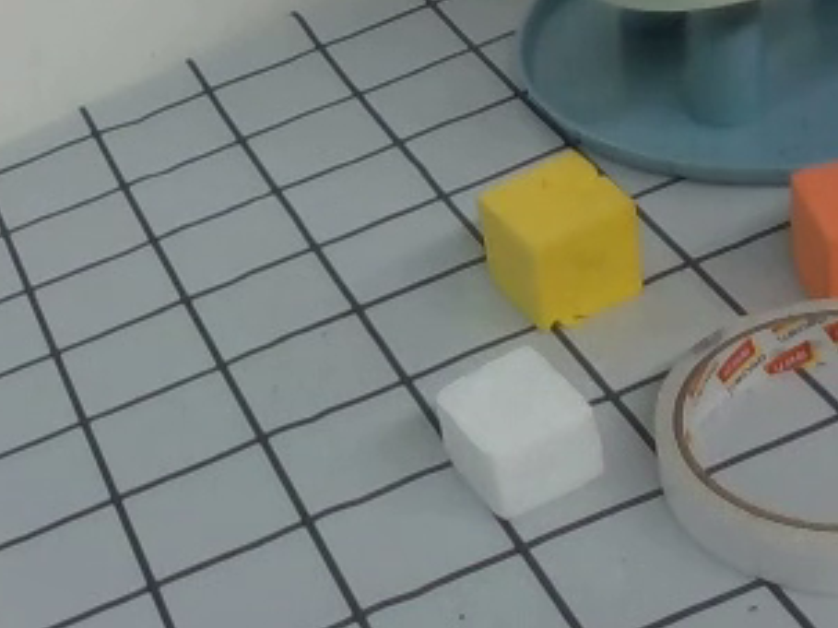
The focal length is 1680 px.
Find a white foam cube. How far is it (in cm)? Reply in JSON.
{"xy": [518, 430], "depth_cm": 44.7}
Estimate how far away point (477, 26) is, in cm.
65.0
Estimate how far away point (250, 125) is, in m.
0.639
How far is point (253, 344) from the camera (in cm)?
54.4
